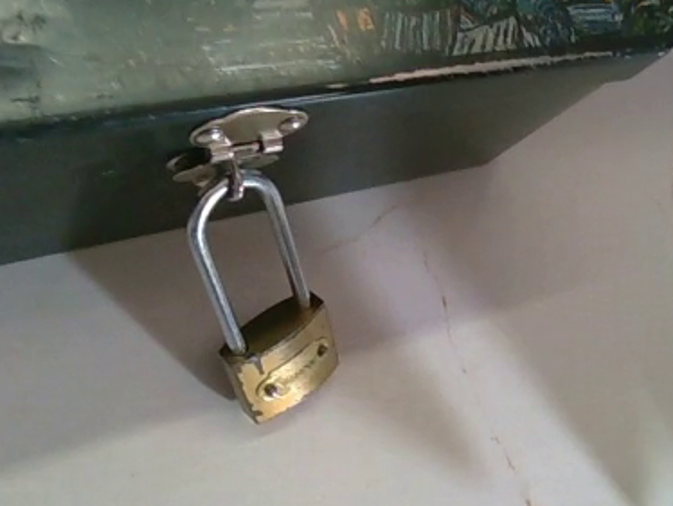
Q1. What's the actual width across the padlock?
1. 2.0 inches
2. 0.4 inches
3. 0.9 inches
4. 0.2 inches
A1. 3.

